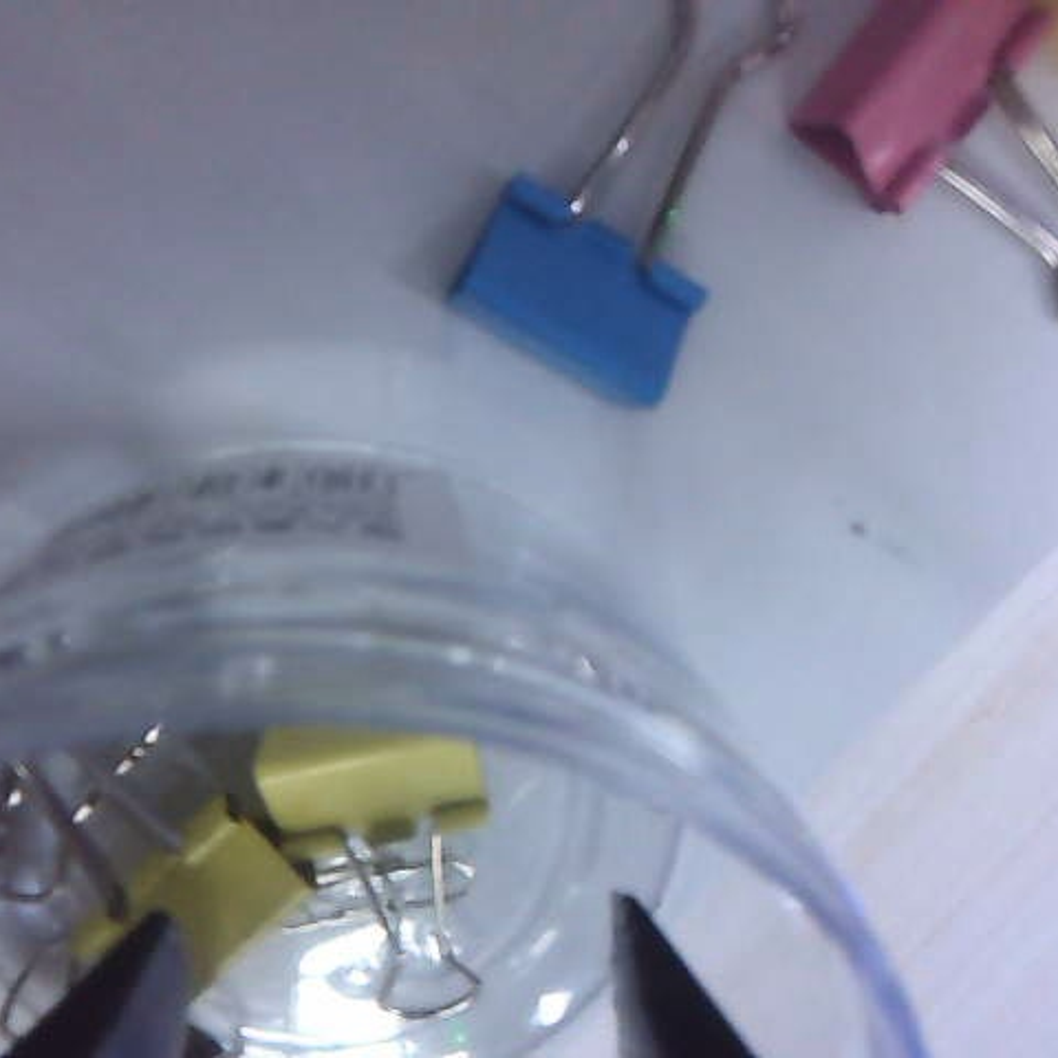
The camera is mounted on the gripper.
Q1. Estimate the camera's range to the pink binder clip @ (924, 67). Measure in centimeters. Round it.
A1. about 11 centimeters

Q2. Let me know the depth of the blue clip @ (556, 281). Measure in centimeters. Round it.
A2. about 11 centimeters

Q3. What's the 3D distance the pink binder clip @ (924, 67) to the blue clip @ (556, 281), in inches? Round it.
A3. about 2 inches

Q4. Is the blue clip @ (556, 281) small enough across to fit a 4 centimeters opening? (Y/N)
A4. Y

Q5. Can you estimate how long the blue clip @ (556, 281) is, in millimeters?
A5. about 25 millimeters

